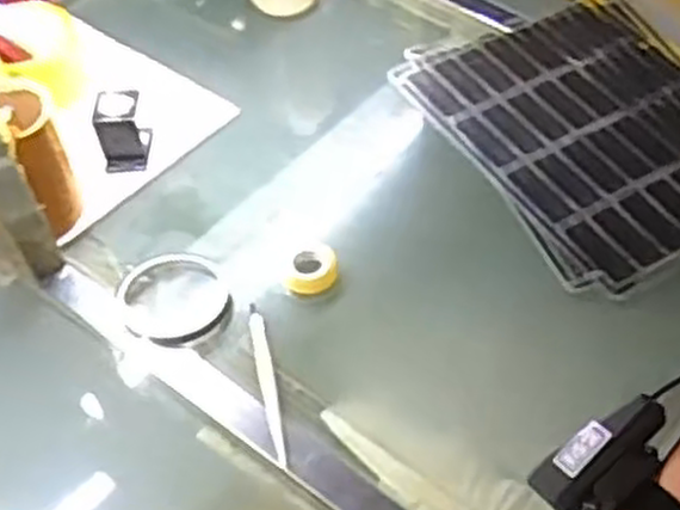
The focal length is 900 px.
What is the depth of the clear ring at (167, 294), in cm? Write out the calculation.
Opposite edges: (115, 298), (232, 298)
True size ~ 9.2 cm
Size in the image = 232 - 115 = 117 px
Distance = focal length * true size / size in the image = 900 * 9.2 / 117 = 70.8 cm
